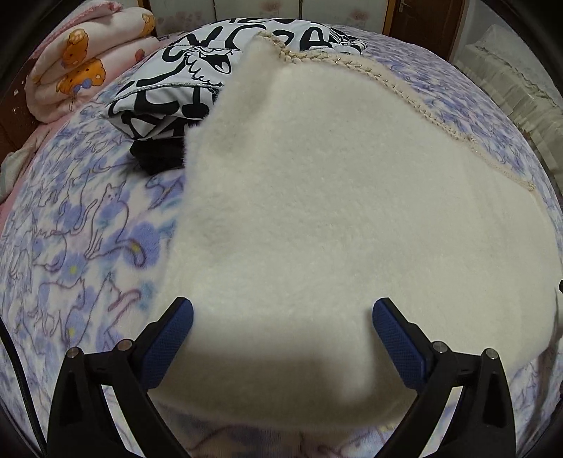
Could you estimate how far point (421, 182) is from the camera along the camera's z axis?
154mm

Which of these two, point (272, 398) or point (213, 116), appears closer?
point (272, 398)

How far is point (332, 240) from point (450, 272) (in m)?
0.11

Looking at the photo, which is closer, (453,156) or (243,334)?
(243,334)

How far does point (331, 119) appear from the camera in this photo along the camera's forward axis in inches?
5.90

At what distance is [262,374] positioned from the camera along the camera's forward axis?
10.8cm

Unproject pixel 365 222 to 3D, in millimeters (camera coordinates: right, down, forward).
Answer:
(59, -11, 142)

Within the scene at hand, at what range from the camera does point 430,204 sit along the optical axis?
15.1 cm

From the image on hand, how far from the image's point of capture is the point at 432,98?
0.934 feet

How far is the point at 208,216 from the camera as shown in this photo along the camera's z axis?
134 millimetres

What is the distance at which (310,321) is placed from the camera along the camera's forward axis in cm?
11.9

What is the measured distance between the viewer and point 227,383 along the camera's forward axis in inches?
4.13

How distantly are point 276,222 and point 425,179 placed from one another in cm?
14.0

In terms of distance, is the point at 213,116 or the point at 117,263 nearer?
the point at 213,116

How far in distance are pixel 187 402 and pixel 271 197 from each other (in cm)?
14.8

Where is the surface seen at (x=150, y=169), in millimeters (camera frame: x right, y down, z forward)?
(-149, -79, 208)

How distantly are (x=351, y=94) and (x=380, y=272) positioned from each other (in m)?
0.14
